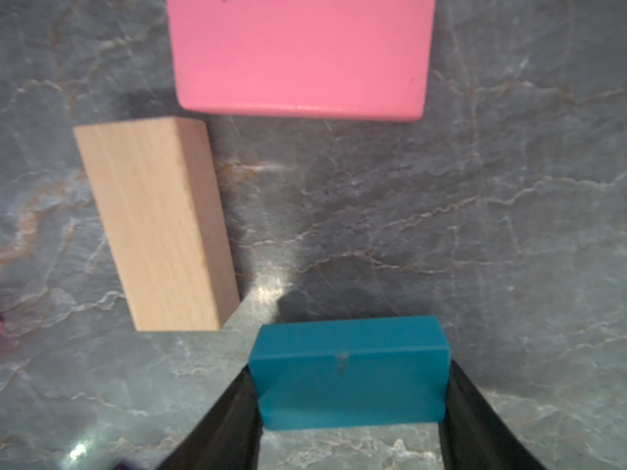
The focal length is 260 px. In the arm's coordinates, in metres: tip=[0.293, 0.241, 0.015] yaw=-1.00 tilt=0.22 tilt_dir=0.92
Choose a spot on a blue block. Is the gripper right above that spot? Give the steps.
Blue block: pixel (347, 373)
Going straight down, the gripper lands at: (347, 380)
Error right in the image: about 0.001 m
Error up in the image: about 0.014 m
Image right, in the arm's axes = (cos(yaw), sin(yaw)) = (cos(-1.00), sin(-1.00)) = (0.540, -0.841)
Image up, in the arm's axes = (-sin(yaw), cos(yaw)) = (0.841, 0.540)
Move = error right * image right + error up * image up = 0.001 * (0.540, -0.841) + 0.014 * (0.841, 0.540) = (0.012, 0.007) m
New position = tip + move = (0.293, 0.241) + (0.012, 0.007) = (0.305, 0.248) m
Distance to move = sqrt(0.012^2 + 0.007^2) = 0.014 m
Lined up (within 0.02 m)? 0.014 < 0.02, so yes
